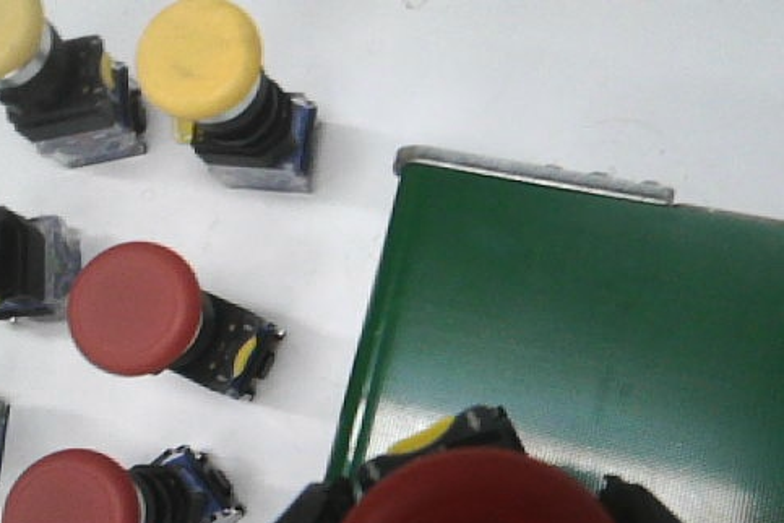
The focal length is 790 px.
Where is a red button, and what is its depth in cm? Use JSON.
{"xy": [73, 504], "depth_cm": 21.5}
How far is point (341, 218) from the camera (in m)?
0.302
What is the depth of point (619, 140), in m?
0.299
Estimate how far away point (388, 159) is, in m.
0.305
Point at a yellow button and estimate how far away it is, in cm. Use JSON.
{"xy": [200, 52], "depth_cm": 23.5}
